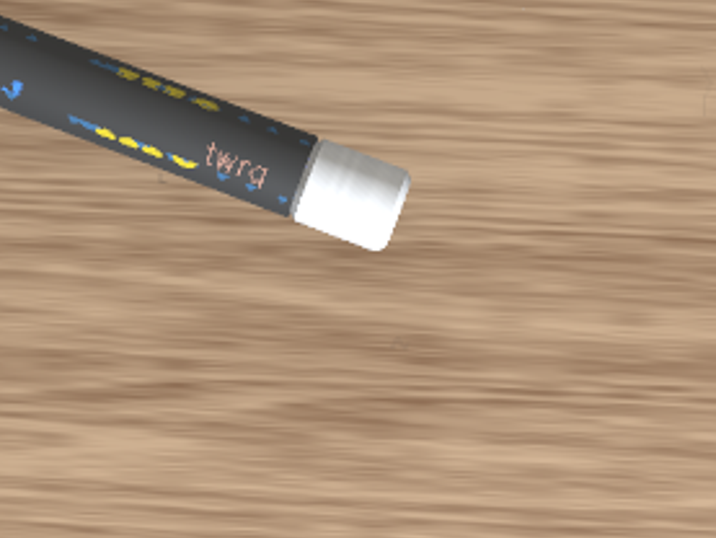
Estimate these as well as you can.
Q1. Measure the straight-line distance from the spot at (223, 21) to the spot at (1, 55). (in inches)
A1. 1.3

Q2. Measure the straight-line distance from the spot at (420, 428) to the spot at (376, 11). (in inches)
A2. 2.4

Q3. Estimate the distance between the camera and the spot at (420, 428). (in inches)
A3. 8.6

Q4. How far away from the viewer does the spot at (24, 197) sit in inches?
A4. 8.5

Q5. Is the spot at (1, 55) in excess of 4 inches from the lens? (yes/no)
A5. Yes

